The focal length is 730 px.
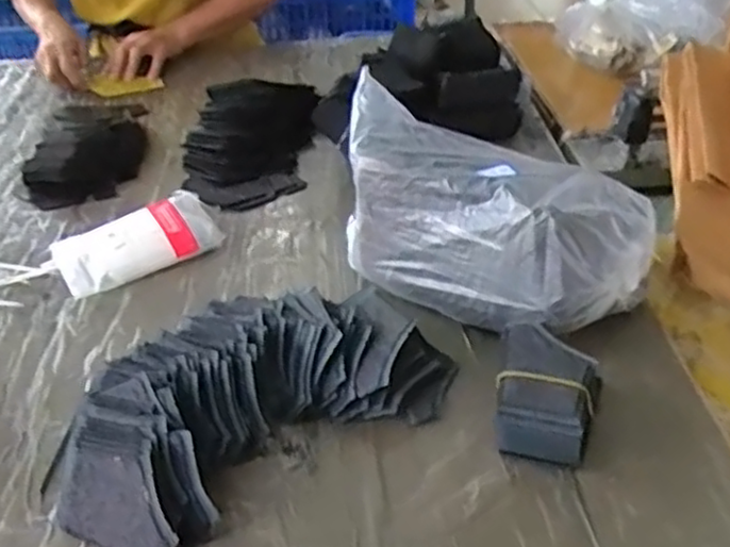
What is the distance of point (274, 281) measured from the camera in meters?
0.77

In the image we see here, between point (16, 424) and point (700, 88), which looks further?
point (700, 88)

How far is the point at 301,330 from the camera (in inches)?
25.30

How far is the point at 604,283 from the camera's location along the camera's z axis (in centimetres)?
63.7

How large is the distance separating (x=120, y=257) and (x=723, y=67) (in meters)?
0.69

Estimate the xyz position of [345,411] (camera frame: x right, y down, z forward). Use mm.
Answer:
(-17, 116, 618)

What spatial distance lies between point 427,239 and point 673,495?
291mm

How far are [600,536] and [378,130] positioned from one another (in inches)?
16.04

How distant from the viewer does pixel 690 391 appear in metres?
0.62

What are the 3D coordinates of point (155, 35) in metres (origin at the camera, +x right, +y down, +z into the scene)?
(-0.332, -0.378, 1.162)

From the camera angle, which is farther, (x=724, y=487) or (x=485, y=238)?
(x=485, y=238)

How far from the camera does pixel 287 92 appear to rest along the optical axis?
1022mm

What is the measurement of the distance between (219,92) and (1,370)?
52.6 centimetres

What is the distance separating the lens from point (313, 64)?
115.5 cm

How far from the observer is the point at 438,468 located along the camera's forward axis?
58.1 cm

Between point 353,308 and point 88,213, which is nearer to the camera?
point 353,308

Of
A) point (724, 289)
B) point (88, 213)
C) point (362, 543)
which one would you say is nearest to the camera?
point (362, 543)

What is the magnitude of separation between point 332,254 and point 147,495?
35.2cm

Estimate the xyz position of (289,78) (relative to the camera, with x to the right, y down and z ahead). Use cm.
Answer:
(-11.6, -30.3, 113.5)

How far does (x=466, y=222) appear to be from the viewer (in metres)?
0.65

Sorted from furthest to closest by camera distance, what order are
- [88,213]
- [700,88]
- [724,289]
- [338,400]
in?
[88,213] → [700,88] → [724,289] → [338,400]

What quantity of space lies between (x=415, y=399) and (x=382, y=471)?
0.240ft

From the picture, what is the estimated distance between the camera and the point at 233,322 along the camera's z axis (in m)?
0.64
